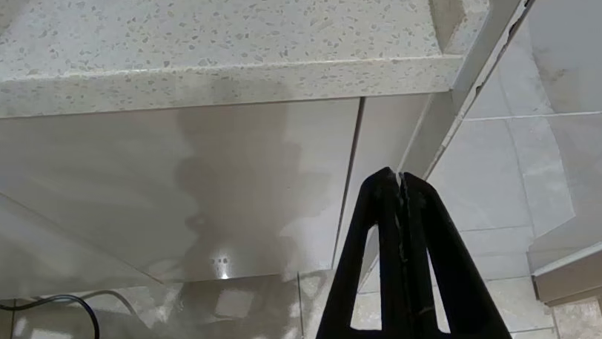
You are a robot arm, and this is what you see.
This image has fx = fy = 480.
[request] Roughly how far is point (250, 38) from point (276, 61) in the actual scene?
[reply] 2.3 centimetres
[request] Depth-wise, point (114, 293) or point (276, 61): which comes first?
[a] point (114, 293)
[b] point (276, 61)
[reply] [b] point (276, 61)
[request] Depth reading at point (187, 9)?
[a] 20.7 centimetres
[b] 30.6 centimetres
[reply] [b] 30.6 centimetres
[request] Which is nearer to the camera, would you say: point (227, 55) or point (115, 316)?
[a] point (227, 55)
[b] point (115, 316)
[reply] [a] point (227, 55)
[request] If I'm looking through this camera, how far away is point (171, 24)?
[a] 30.2 centimetres
[b] 8.5 centimetres
[c] 16.0 centimetres
[reply] [a] 30.2 centimetres
[request] What's the camera depth reading for point (250, 38)?
[a] 29.7 centimetres
[b] 93.3 centimetres
[c] 52.6 centimetres
[reply] [a] 29.7 centimetres
